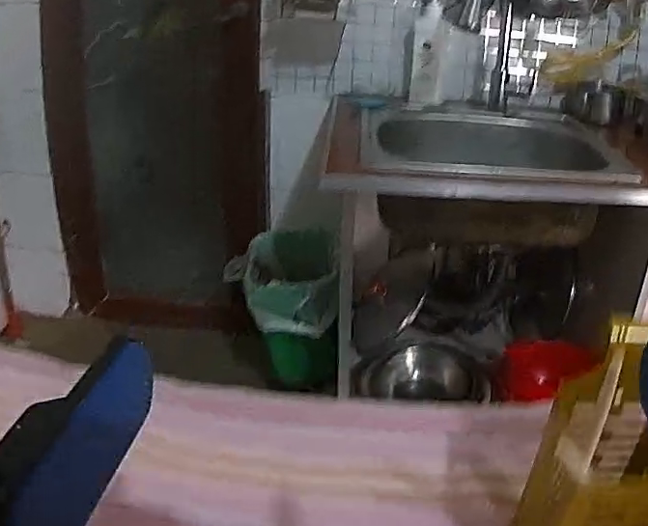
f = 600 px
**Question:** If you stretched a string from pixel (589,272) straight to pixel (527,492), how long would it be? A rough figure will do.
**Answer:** Roughly 104 cm.

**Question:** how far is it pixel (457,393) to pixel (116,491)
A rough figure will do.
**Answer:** Roughly 100 cm.

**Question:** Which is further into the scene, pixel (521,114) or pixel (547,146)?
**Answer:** Pixel (521,114).

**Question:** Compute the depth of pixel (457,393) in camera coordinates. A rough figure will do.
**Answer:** Roughly 126 cm.

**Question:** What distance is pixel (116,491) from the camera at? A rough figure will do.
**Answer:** Roughly 37 cm.

